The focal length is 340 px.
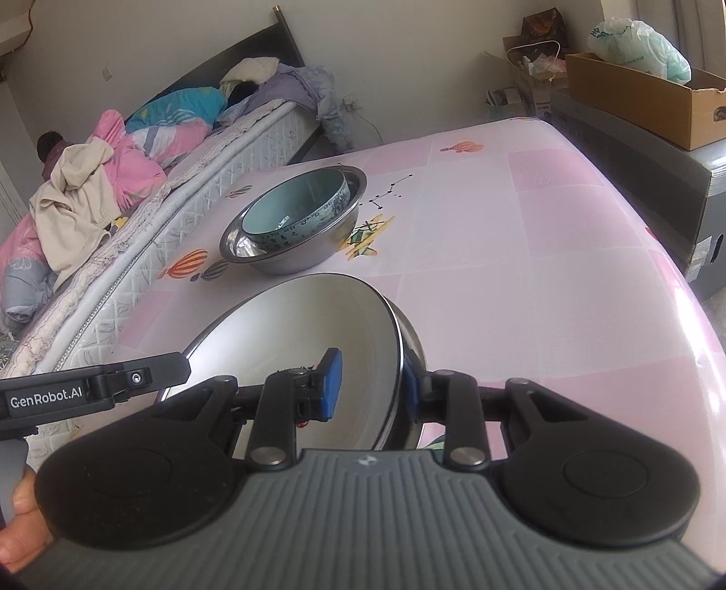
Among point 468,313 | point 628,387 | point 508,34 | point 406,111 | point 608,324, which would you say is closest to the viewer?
point 628,387

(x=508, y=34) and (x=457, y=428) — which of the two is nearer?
(x=457, y=428)

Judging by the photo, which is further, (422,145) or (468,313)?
(422,145)

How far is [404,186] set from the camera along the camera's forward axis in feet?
1.29

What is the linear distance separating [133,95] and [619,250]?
2743 mm

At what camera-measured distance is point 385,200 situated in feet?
1.26

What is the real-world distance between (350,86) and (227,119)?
69.7 centimetres

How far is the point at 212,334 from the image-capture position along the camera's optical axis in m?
0.20

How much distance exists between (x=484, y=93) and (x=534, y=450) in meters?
1.86

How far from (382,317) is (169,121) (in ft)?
5.46

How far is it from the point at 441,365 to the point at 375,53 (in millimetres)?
1763

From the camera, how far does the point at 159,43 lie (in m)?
1.49

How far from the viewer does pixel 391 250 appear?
307mm

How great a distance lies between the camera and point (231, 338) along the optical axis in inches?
8.15

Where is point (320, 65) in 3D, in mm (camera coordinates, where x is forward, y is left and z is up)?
(1443, 235, 1056)

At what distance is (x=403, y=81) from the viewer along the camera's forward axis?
61.77 inches

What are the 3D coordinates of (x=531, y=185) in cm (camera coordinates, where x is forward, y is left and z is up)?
(31.0, -16.7, 9.4)

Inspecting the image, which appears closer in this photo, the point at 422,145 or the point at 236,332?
the point at 236,332

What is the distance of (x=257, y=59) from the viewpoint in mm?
1482

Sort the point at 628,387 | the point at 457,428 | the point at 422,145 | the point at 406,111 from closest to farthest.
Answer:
the point at 457,428
the point at 628,387
the point at 422,145
the point at 406,111

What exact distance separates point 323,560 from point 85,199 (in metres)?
1.12

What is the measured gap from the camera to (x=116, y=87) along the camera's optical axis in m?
1.70

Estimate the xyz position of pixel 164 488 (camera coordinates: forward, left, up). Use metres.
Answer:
(0.041, 0.034, -0.035)
